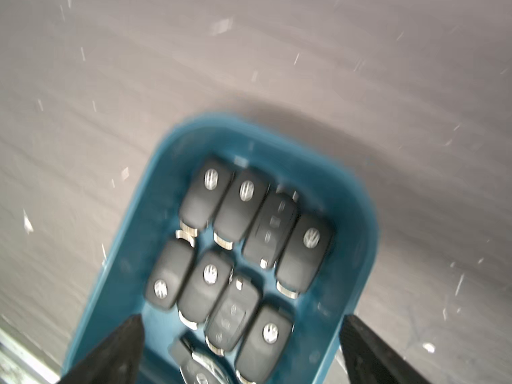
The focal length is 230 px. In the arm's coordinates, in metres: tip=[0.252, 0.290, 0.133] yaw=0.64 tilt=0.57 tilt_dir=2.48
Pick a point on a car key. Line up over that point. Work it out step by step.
Car key: at (270, 330)
Going straight down, the gripper lands at: (271, 269)
Offset right in the picture ≈ 0.000 m
Offset up in the picture ≈ -0.047 m
Picture right, in the arm's axes = (cos(yaw), sin(yaw)) = (cos(0.64), sin(0.64)) = (0.802, 0.597)
Picture up, in the arm's axes = (-sin(yaw), cos(yaw)) = (-0.597, 0.802)
Move = offset right × picture right + offset up × picture up = 0.000 × (0.802, 0.597) + (-0.047) × (-0.597, 0.802) = (0.028, -0.038) m
New position = tip + move = (0.252, 0.290) + (0.028, -0.038) = (0.280, 0.252) m
Distance to move = √(0.028² + (-0.038)²) = 0.047 m
Lined up already (within 0.02 m)? 0.047 ≥ 0.02, so no
